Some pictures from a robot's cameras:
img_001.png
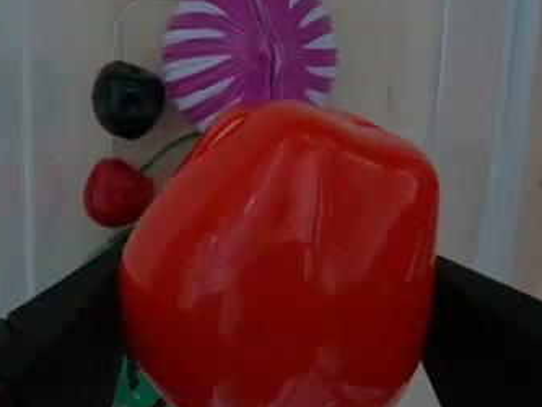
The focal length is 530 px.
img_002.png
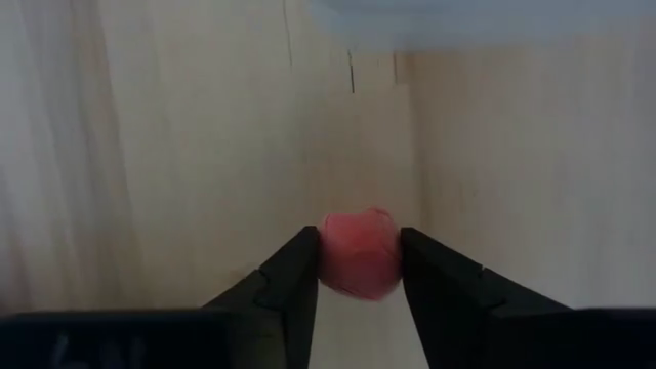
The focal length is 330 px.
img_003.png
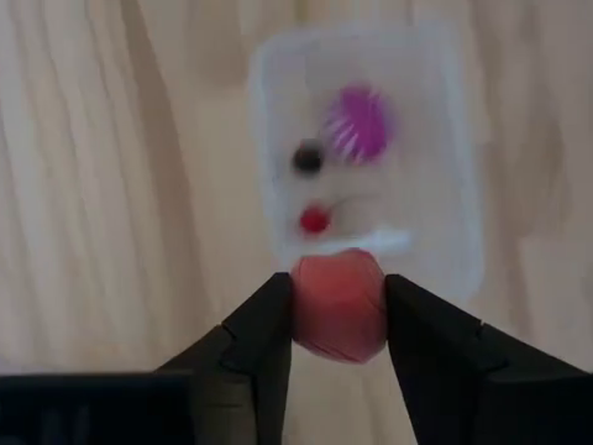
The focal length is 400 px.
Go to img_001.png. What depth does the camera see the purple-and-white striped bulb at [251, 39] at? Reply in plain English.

14.2cm or so.

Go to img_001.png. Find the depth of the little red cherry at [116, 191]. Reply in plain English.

About 17.0cm from the camera.

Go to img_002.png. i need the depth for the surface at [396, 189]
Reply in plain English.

Roughly 12.9cm from the viewpoint.

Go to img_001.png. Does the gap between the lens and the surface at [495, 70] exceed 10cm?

yes

